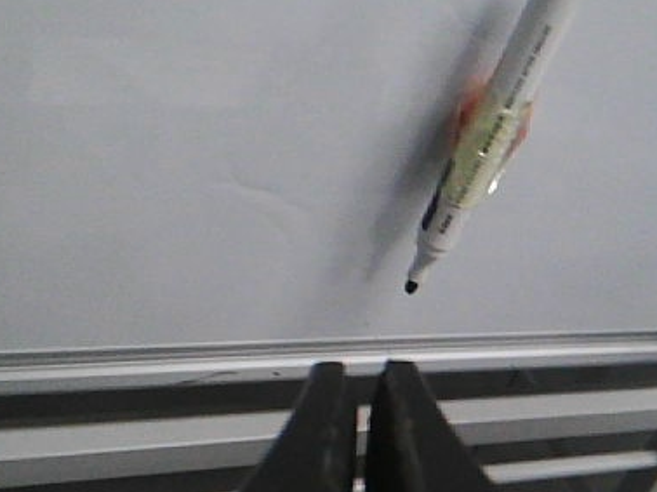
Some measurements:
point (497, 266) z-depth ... 34.4 cm.
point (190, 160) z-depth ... 27.2 cm.
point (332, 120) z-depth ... 27.5 cm.
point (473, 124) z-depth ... 27.0 cm.
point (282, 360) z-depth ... 34.8 cm.
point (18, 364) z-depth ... 31.5 cm.
